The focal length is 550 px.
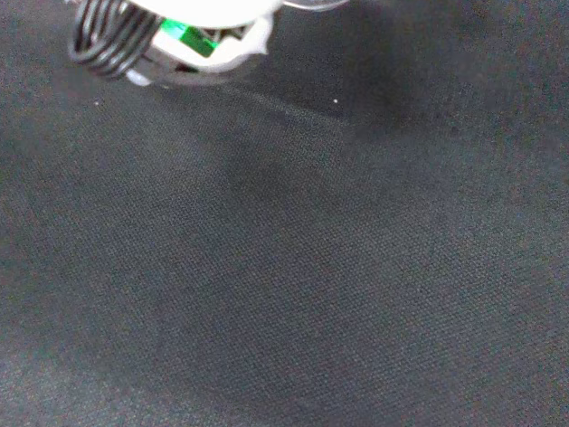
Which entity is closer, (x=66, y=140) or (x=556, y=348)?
(x=556, y=348)

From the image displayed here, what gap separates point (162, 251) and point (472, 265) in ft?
0.24

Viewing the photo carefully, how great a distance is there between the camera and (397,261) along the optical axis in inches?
5.01

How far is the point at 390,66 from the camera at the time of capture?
0.497ft

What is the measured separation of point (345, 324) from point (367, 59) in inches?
2.94

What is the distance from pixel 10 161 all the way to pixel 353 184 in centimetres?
9.0

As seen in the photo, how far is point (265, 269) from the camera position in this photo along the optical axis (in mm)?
129

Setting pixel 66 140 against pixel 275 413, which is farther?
pixel 66 140

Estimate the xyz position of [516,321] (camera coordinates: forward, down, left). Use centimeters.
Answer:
(12.0, 2.3, -5.0)

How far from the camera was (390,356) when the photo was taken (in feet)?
0.39

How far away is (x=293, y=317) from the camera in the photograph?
12.3cm

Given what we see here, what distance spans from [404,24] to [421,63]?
15 millimetres

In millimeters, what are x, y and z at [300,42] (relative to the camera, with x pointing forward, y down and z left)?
(158, -49, -5)

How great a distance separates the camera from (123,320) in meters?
0.13

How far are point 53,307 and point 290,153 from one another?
67 mm

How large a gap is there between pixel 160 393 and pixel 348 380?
0.131 ft

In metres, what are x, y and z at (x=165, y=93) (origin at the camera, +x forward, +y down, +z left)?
(0.153, -0.033, 0.033)

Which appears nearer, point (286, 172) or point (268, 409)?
point (268, 409)

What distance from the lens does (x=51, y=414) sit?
0.12m

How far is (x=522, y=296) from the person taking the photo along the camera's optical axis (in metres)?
0.12

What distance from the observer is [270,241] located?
132 mm
